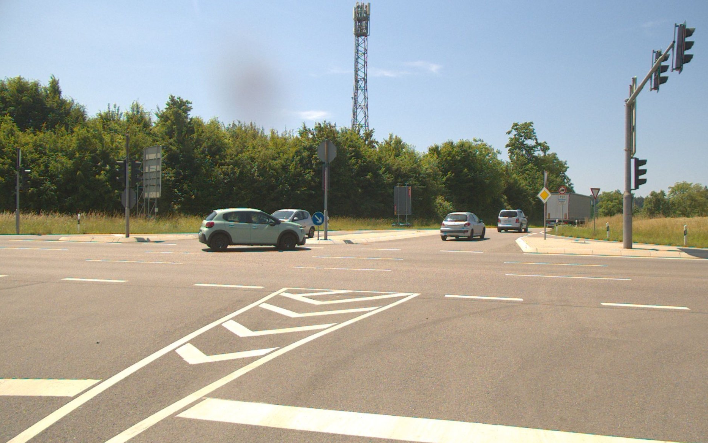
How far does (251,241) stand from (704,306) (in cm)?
1538

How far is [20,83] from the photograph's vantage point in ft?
182

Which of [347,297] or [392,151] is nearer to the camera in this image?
[347,297]

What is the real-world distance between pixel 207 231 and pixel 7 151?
111 feet

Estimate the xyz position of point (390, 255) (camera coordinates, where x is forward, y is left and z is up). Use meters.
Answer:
(21.05, -1.26, -1.11)

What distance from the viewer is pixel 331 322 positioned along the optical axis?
29.0ft

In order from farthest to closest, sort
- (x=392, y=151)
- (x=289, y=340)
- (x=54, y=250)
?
(x=392, y=151) → (x=54, y=250) → (x=289, y=340)

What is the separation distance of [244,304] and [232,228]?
12180 mm

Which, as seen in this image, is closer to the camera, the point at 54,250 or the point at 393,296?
the point at 393,296

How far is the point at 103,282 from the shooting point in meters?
13.4

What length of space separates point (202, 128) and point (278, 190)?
29.0 ft

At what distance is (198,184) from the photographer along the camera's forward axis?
181 feet

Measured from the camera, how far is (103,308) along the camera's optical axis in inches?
394

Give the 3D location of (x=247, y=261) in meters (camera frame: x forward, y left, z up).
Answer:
(18.57, 3.21, -1.16)

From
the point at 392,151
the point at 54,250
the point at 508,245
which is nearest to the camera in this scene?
the point at 54,250

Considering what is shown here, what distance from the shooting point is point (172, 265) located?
17.1 metres

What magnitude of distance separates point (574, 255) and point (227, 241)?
12.4m

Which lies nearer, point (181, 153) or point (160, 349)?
point (160, 349)

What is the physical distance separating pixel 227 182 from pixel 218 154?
3541mm

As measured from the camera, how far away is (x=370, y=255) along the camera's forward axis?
21056mm

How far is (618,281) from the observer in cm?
1465

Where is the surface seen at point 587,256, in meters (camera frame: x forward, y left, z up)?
(21.49, -8.23, -1.16)

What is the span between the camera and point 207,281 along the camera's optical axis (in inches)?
542
